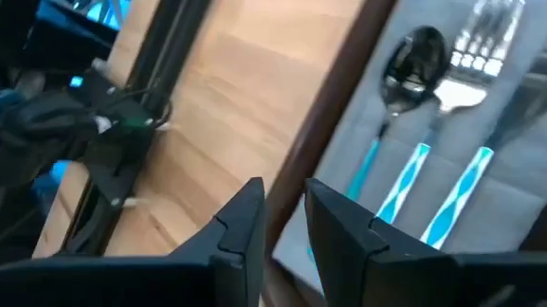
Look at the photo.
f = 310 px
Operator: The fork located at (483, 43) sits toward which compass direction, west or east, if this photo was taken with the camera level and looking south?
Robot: west
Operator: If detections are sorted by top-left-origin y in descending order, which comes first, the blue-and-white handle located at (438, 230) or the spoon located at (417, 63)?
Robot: the blue-and-white handle
